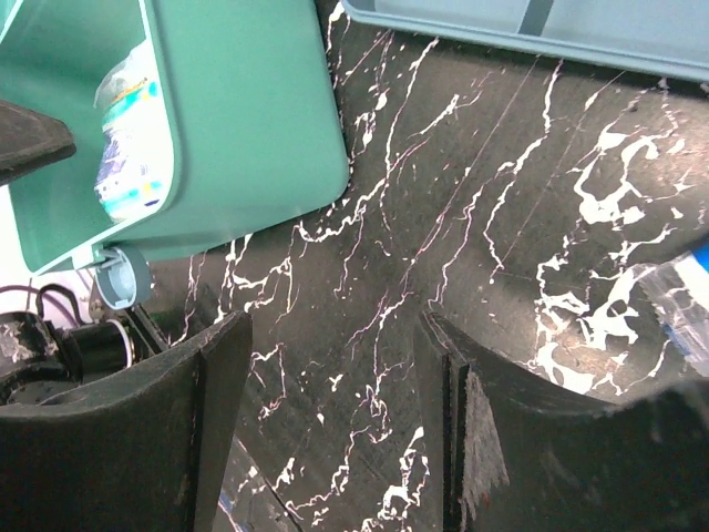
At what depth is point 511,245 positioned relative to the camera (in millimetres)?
219

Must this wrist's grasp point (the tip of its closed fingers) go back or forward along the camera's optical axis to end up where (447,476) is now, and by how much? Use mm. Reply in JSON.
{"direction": "back", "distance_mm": 46}

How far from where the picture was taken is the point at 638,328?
0.188 meters

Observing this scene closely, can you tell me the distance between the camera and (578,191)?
7.76 inches

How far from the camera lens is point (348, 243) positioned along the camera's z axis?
11.13 inches

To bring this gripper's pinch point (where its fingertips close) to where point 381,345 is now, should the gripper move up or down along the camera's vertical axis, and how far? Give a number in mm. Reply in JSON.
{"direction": "down", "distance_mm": 31}

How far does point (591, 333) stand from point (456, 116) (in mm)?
126

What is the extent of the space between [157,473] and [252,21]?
0.220 m

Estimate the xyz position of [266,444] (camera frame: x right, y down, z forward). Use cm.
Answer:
(-7.3, 14.4, 35.9)

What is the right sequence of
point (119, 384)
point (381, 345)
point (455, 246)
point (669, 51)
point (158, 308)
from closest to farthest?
1. point (119, 384)
2. point (669, 51)
3. point (455, 246)
4. point (381, 345)
5. point (158, 308)

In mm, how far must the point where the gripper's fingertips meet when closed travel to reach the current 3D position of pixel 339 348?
153

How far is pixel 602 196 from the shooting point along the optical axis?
0.191 meters

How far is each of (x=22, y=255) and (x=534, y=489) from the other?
0.355m

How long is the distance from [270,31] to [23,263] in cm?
23.3

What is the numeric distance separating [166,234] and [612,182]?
0.746ft

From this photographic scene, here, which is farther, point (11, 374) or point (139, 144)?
point (11, 374)

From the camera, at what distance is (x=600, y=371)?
7.85 inches

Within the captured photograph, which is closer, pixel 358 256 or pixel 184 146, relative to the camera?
pixel 184 146

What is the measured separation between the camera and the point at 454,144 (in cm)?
23.1

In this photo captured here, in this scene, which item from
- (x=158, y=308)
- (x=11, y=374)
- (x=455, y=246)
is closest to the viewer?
(x=455, y=246)

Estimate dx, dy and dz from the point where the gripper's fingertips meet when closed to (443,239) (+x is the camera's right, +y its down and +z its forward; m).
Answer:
(0.057, -0.033, 0.092)

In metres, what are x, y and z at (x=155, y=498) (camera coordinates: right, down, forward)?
(-0.034, 0.039, 0.074)

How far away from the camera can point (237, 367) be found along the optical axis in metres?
0.129

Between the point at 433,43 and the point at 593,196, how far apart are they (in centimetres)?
11.6

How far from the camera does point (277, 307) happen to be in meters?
0.331

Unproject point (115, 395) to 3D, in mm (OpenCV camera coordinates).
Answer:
(-41, 21, 74)

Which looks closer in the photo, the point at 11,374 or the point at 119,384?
the point at 119,384
